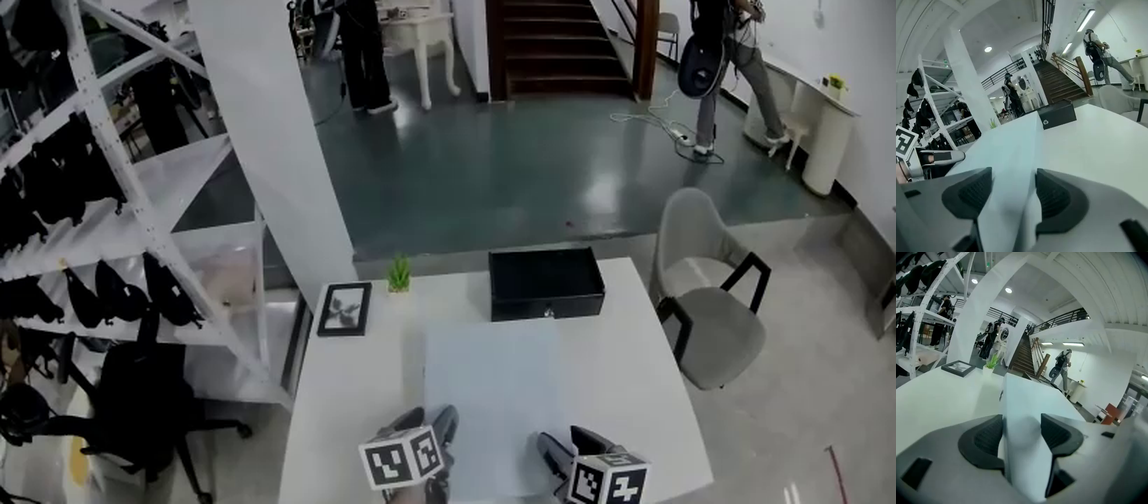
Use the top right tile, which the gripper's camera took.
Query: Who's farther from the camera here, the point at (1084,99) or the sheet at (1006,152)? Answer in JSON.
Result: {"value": "point at (1084,99)"}
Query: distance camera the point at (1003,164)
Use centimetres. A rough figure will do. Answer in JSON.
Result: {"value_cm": 11}
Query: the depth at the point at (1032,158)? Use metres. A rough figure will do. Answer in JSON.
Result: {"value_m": 0.10}
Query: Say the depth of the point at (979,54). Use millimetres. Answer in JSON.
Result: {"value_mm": 4641}
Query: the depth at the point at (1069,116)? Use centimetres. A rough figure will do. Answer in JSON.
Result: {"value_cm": 34}
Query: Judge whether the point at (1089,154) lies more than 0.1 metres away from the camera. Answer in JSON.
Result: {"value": true}
